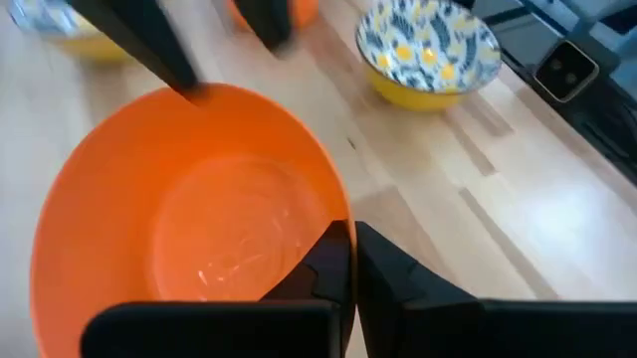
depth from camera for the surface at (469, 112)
I'd say 0.301 meters.

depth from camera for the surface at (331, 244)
I'd say 0.086 meters.

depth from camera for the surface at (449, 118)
I'd say 0.296 meters.

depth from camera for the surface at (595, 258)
I'd say 0.236 meters.

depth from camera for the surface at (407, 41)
I'd say 0.312 meters.

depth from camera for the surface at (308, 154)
I'd say 0.124 meters.

